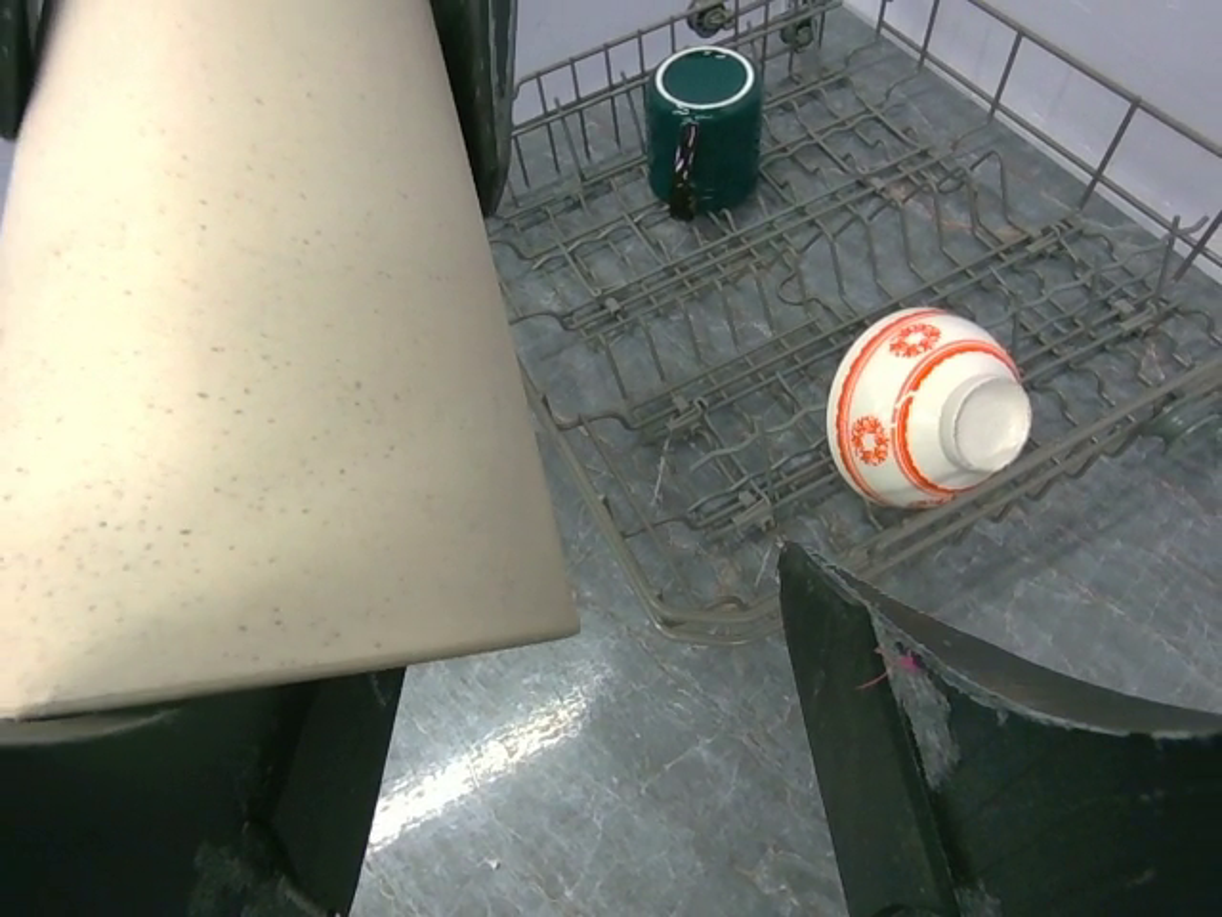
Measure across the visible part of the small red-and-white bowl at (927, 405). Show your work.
Physical size: about 10.3 cm
Edges: (830, 452), (1013, 360)
Size in pixels = sqrt((1013 - 830)^2 + (452 - 360)^2) = 205 px
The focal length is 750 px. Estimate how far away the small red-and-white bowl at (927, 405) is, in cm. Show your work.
Depth = focal length * physical size / size in pixels = 750 * 10.3 / 205 = 37.7 cm
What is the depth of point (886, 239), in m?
0.56
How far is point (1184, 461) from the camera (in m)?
0.44
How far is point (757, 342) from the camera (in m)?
0.53
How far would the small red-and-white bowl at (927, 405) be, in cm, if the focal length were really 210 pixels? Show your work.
Depth = focal length * physical size / size in pixels = 210 * 10.3 / 205 = 10.6 cm
